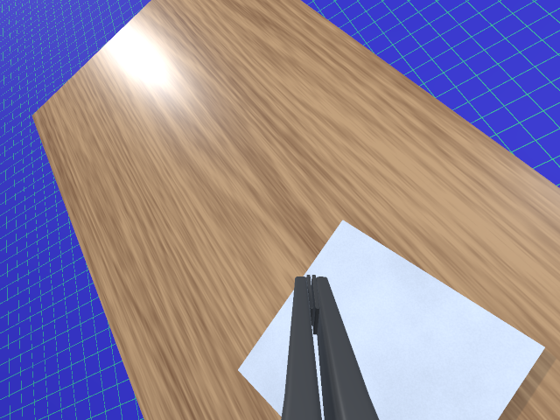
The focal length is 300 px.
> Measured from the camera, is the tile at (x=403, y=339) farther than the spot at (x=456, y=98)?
no
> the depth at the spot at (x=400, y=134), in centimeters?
16.8 centimeters
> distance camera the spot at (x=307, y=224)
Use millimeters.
171 millimeters
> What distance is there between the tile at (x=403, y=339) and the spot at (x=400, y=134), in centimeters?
10.8 centimeters
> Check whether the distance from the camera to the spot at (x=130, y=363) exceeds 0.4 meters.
no
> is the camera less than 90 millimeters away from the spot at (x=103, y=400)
no
